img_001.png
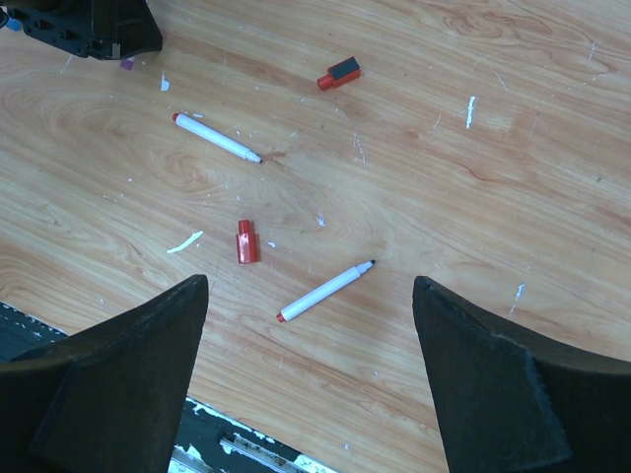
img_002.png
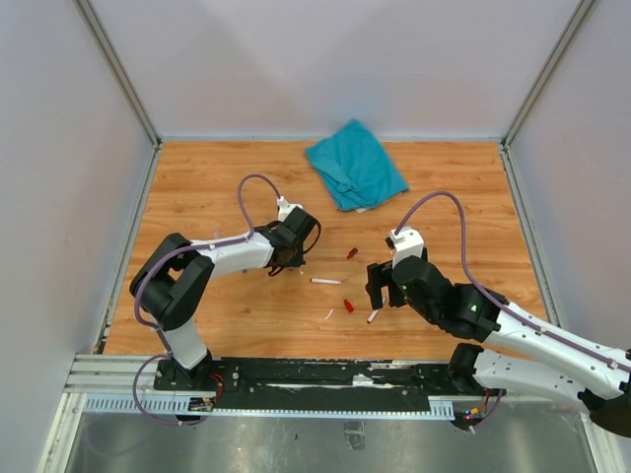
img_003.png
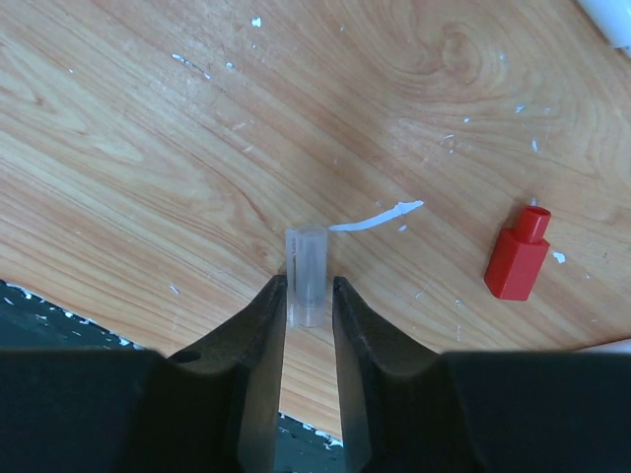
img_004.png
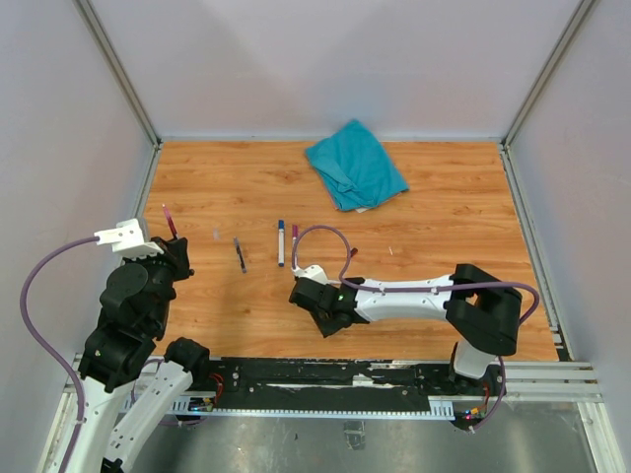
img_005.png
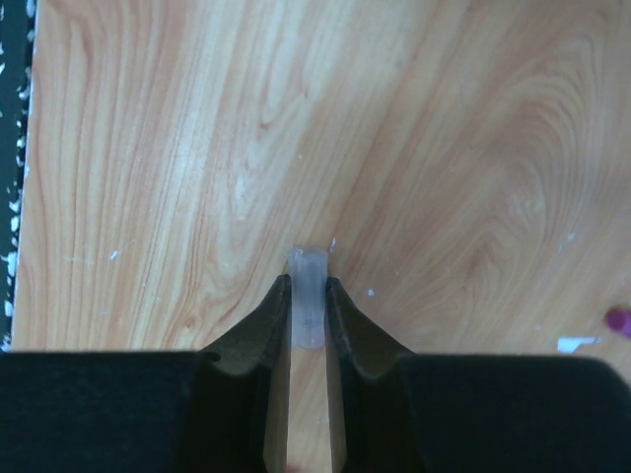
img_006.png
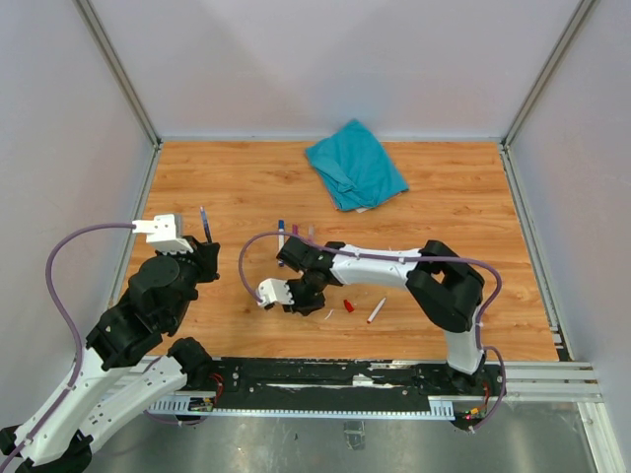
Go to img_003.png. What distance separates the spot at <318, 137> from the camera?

12.5cm

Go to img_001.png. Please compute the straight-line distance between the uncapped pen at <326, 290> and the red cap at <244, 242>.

7.3cm

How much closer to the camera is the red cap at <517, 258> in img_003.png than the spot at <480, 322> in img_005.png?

2.4cm

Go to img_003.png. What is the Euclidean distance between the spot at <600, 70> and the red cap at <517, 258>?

6.2cm

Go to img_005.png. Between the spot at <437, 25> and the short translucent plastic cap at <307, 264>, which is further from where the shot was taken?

The short translucent plastic cap at <307, 264>

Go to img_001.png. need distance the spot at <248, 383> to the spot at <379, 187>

18.5cm

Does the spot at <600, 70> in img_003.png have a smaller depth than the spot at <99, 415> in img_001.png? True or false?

False

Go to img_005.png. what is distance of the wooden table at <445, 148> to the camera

13.1cm

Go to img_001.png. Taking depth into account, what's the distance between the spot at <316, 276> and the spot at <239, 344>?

8.2cm

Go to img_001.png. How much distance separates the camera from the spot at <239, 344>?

30.2cm

